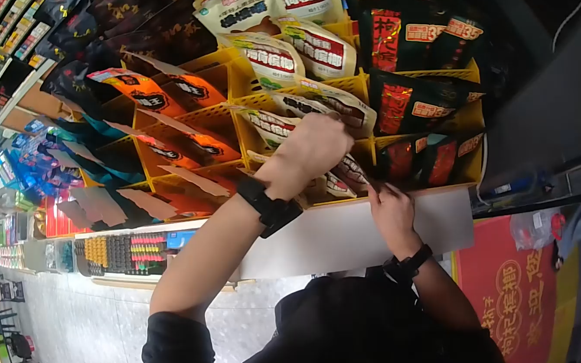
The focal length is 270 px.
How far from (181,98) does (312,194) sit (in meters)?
0.386

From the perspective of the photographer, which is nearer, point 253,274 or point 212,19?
point 212,19

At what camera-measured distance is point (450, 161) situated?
0.456 meters

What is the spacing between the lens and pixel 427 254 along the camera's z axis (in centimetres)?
41.3

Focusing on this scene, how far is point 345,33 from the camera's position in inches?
18.28

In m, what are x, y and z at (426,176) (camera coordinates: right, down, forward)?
(0.289, -0.014, 0.515)

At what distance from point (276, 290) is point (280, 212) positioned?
1.253m

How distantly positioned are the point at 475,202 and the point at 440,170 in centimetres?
96.2

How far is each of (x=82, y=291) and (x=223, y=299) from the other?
65.14 inches

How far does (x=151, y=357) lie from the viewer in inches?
8.40

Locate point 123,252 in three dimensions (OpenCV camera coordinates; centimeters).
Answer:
(-45.5, 19.1, 60.9)

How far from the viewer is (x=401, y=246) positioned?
1.408 ft

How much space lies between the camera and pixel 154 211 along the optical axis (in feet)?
1.460

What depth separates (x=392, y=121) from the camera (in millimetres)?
471

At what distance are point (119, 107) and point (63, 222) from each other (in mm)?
550

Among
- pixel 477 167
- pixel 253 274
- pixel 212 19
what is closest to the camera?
pixel 212 19

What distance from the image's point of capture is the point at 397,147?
1.490ft

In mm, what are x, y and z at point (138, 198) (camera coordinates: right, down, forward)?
(-296, 30, 459)

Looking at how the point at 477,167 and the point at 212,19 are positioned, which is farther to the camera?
the point at 477,167

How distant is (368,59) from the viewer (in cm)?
43.9

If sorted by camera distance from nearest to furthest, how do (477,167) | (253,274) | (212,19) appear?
(212,19)
(477,167)
(253,274)

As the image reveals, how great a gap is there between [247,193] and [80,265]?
2.702ft
